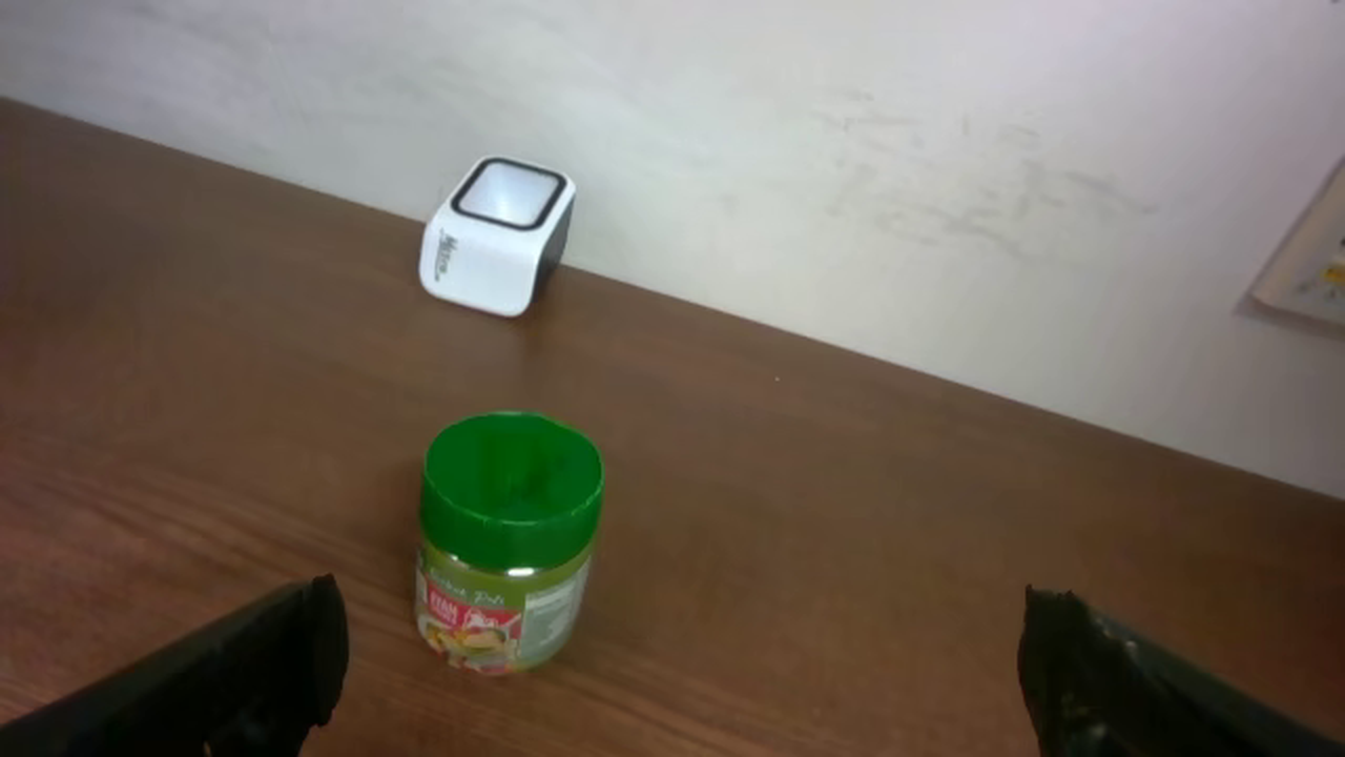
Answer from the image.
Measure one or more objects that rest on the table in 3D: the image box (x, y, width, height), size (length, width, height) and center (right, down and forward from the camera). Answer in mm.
1. green lidded jar: [414, 412, 189, 263]; [62, 57, 86]; [-66, 69, 268] mm

